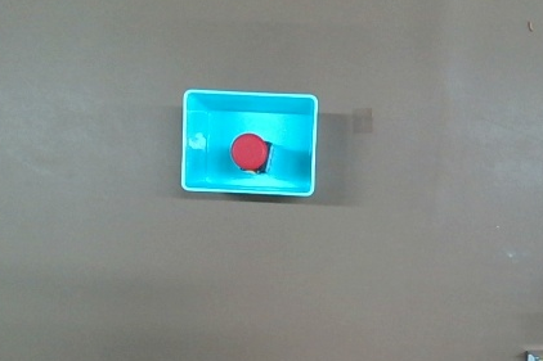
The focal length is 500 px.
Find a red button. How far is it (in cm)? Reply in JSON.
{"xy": [248, 149], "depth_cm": 52.7}
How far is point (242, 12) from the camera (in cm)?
59.3
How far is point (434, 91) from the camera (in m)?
0.600
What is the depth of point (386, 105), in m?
0.601
